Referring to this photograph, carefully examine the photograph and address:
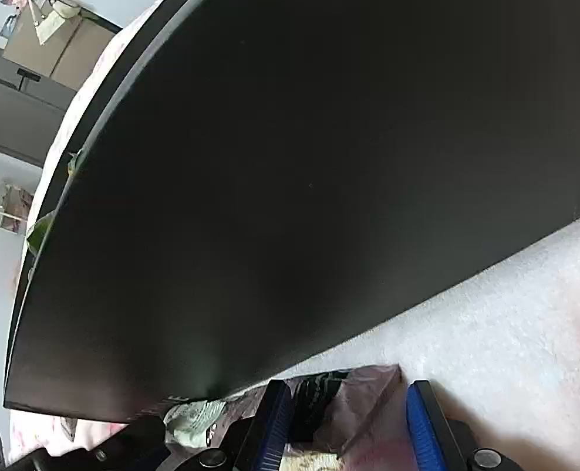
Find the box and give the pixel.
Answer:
(322, 128)

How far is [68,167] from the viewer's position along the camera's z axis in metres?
0.320

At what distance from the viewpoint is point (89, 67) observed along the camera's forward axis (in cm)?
167.1

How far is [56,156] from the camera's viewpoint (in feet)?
3.265

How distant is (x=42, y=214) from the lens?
0.276m

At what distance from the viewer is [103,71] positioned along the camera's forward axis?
838 millimetres

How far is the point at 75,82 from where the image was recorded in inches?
67.42

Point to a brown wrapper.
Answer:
[344,398]

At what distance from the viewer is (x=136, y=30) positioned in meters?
0.781
